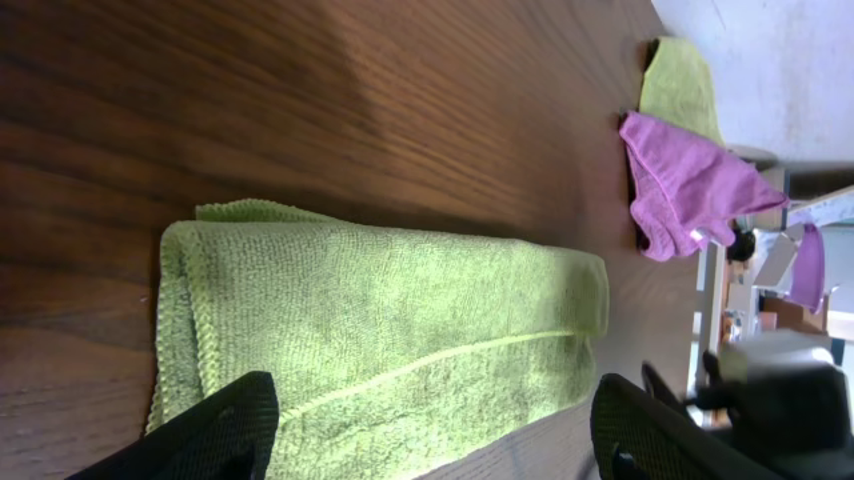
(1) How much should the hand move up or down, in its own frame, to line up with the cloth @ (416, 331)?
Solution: 2.0 inches down
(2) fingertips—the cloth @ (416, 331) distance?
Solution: 3.9 inches
